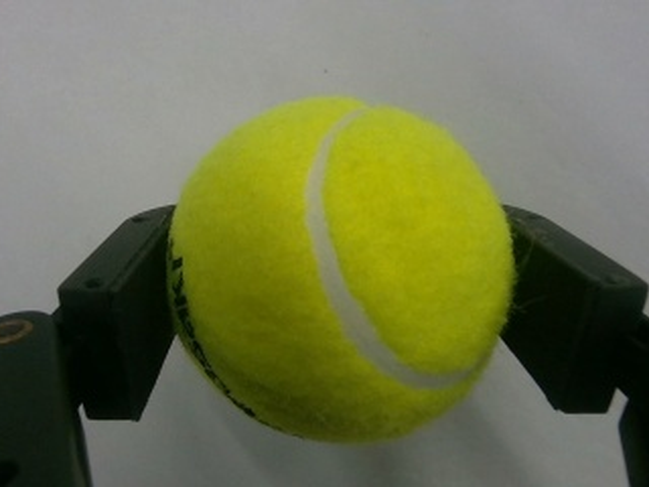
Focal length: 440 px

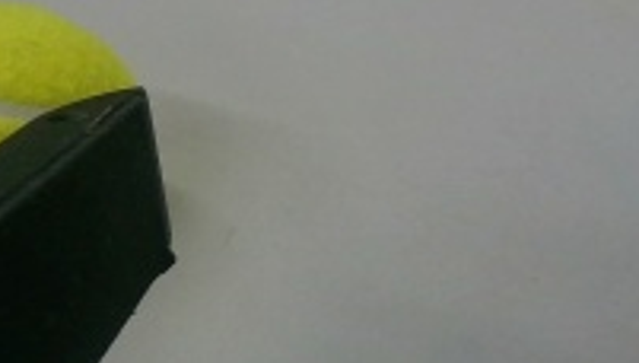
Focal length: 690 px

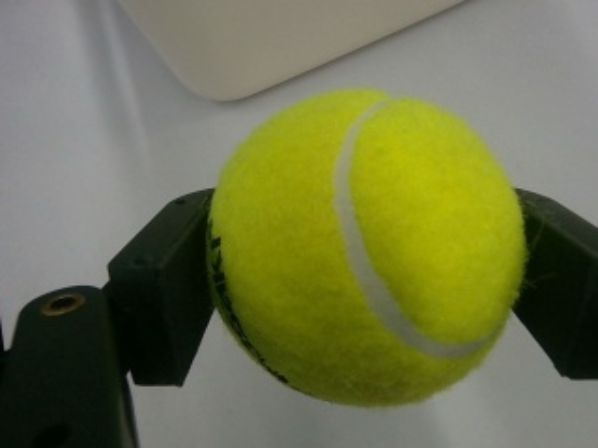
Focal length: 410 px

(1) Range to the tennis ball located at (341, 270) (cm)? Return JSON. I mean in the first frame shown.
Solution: {"value_cm": 6.4}
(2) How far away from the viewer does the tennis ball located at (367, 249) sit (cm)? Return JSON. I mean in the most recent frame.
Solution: {"value_cm": 6.4}
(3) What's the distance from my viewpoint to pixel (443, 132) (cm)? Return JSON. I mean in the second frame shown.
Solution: {"value_cm": 19.7}
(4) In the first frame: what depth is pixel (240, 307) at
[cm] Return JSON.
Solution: {"value_cm": 6.8}
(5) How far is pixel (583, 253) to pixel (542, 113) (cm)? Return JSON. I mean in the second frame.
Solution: {"value_cm": 5.2}
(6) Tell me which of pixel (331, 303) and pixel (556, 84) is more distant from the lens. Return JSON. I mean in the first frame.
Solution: {"value": "pixel (556, 84)"}
